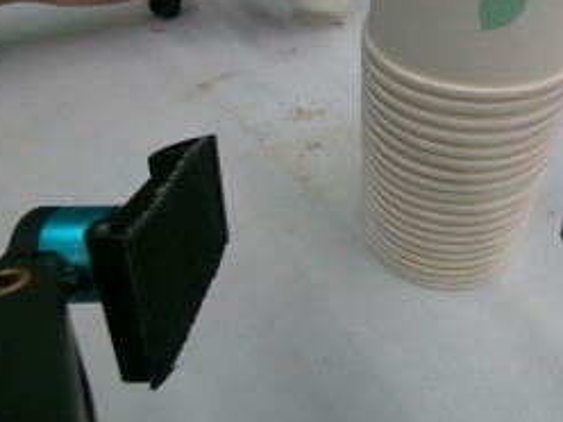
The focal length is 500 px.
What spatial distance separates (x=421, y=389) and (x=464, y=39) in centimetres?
12.0

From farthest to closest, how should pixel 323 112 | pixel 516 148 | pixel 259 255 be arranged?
1. pixel 323 112
2. pixel 259 255
3. pixel 516 148

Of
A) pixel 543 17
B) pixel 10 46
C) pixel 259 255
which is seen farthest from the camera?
pixel 10 46

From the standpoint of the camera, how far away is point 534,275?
0.197m

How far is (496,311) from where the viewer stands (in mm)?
189

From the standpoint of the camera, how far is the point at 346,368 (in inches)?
7.19

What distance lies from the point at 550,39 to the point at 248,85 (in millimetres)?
222

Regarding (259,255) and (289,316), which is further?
(259,255)

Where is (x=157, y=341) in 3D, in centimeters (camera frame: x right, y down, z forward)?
(-1.9, 2.0, 8.2)

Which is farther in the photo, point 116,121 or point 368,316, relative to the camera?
point 116,121

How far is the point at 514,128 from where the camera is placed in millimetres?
137

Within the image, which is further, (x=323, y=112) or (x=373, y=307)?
(x=323, y=112)

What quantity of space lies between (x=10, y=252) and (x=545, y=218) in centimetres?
21.2

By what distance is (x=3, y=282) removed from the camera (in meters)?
0.074

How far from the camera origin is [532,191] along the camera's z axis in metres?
0.170

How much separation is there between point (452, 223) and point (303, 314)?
0.071 metres

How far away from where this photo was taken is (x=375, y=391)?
175 mm

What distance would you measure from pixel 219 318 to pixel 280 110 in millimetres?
141

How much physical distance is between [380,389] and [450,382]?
1.01 inches

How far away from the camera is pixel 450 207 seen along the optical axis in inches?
6.45

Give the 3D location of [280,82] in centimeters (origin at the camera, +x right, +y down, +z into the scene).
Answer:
(0.0, -8.3, 31.8)

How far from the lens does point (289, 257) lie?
221 millimetres

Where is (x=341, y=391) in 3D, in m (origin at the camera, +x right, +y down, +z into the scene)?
(0.022, 0.064, 0.177)
